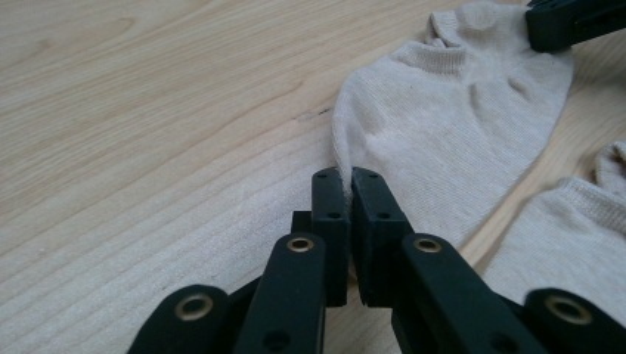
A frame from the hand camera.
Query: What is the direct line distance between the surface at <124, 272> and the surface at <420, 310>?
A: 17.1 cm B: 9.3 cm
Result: B: 9.3 cm
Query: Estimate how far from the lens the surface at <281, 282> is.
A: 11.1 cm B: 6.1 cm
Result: B: 6.1 cm
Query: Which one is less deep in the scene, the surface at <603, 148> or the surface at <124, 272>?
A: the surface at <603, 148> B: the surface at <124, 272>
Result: B: the surface at <124, 272>
